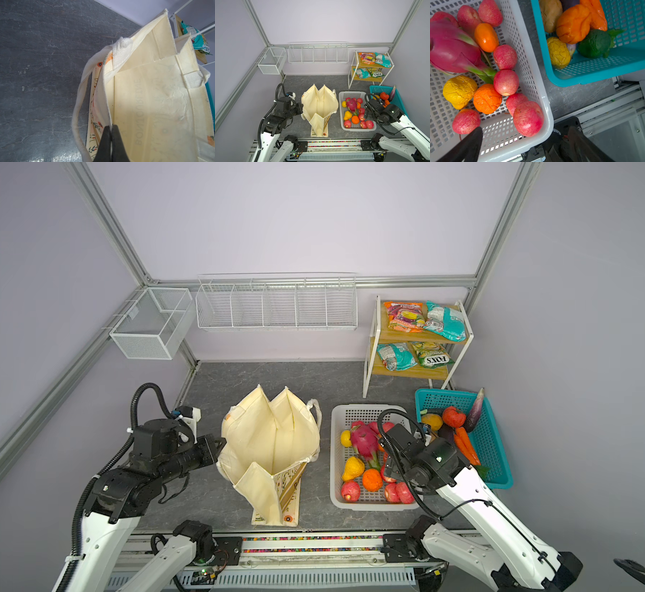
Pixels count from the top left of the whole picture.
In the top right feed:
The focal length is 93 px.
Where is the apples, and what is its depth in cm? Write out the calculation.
Position in the image: (528, 118)
Edges: (514, 125), (542, 111)
Size in pixels = sqrt((542 - 514)**2 + (125 - 111)**2) = 31 px
Physical size ~ 5.6 cm
Distance from the camera = focal length * physical size / size in pixels = 93 * 5.6 / 31 = 16.8 cm
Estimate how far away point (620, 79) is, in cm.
31.3
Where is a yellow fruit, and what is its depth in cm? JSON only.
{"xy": [459, 90], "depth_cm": 20.7}
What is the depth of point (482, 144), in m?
0.209
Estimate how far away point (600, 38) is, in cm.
21.7
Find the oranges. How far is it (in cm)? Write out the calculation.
Position in the image: (487, 98)
Edges: (478, 88), (495, 110)
Size in pixels = sqrt((495 - 478)**2 + (110 - 88)**2) = 28 px
Physical size ~ 6.3 cm
Distance from the camera = focal length * physical size / size in pixels = 93 * 6.3 / 28 = 20.9 cm
